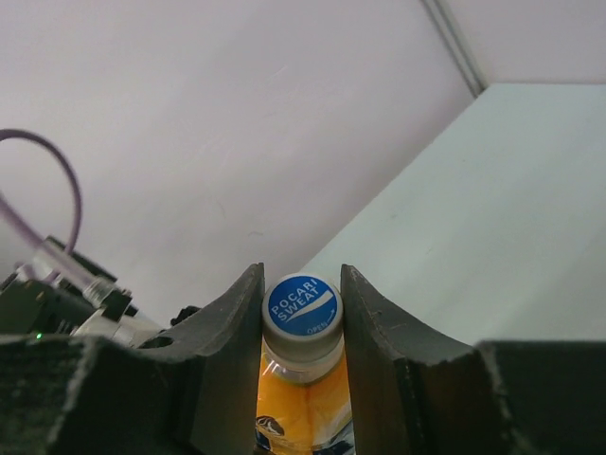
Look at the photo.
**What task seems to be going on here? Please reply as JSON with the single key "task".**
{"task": "gripping a capped bottle"}

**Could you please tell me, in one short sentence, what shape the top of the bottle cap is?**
The top of the cap is round.

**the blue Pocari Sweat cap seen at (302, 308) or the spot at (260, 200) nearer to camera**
blue Pocari Sweat cap seen at (302, 308)

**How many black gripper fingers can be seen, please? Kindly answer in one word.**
Two

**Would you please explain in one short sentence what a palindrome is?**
A palindrome is a word or phrase that reads the same forwards and backwards.

